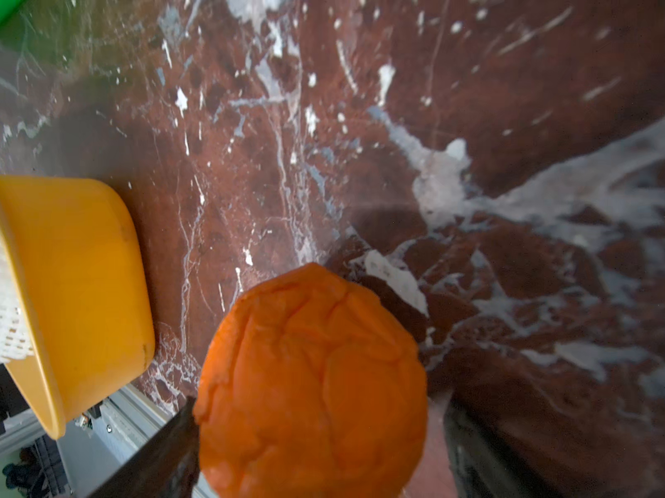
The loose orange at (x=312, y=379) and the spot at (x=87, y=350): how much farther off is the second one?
0.089 meters
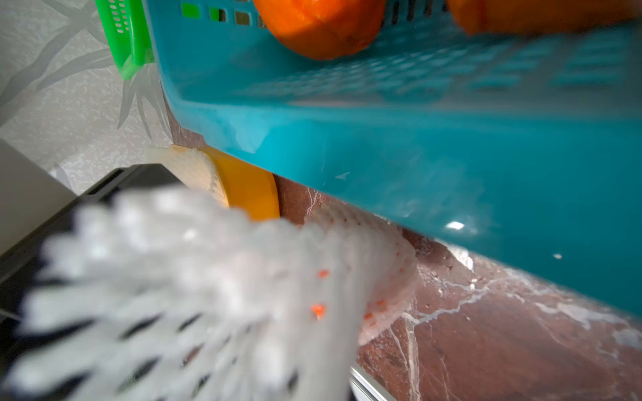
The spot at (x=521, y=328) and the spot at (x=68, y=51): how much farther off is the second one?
0.392 meters
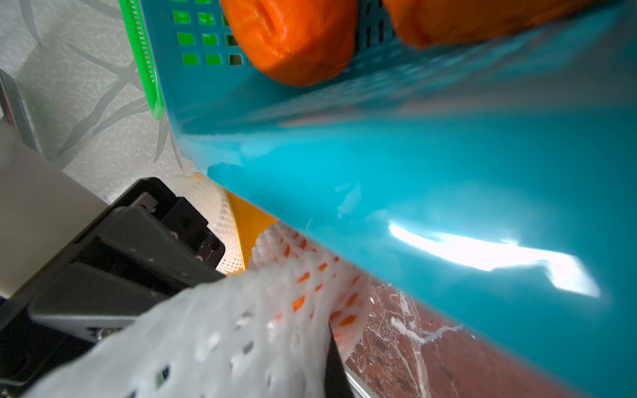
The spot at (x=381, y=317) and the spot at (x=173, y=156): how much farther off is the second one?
0.512 meters
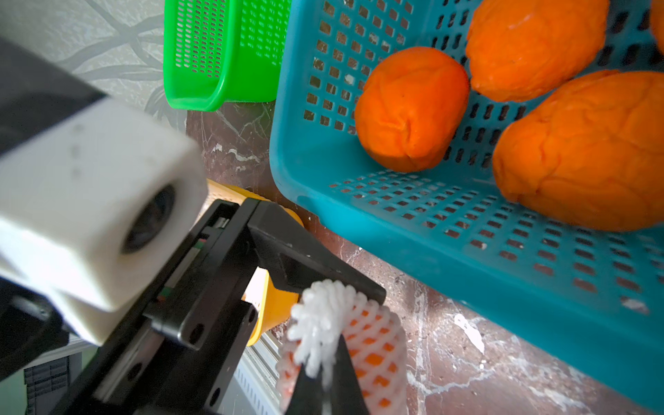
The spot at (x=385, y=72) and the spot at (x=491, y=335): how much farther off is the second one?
0.022 meters
